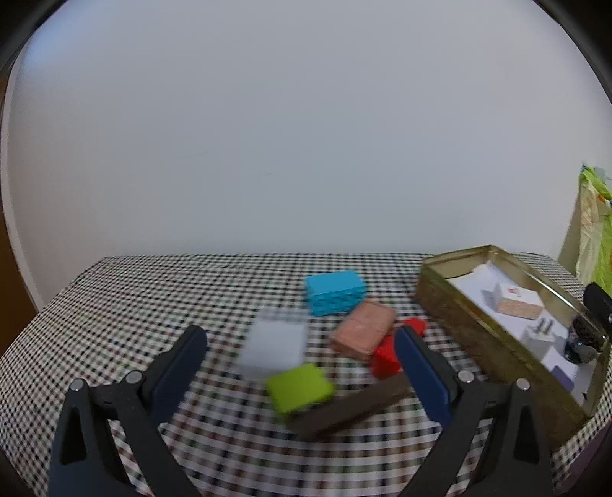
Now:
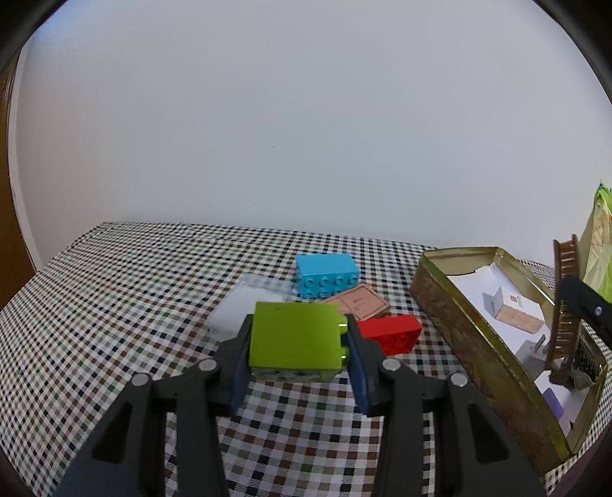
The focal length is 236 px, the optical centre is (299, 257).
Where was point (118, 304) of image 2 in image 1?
[134, 338]
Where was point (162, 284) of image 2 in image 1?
[176, 315]
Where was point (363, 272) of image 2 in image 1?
[368, 285]
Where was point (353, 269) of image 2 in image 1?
[359, 284]
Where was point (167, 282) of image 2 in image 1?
[181, 313]
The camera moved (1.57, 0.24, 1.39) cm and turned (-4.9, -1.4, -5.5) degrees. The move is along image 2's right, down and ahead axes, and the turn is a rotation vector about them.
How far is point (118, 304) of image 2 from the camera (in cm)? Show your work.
In image 1: (134, 338)
Lens distortion: too large to triangulate
Estimated depth ~ 20.8 cm
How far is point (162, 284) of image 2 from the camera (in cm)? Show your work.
In image 1: (176, 315)
Lens distortion: too large to triangulate
Estimated depth ~ 24.7 cm
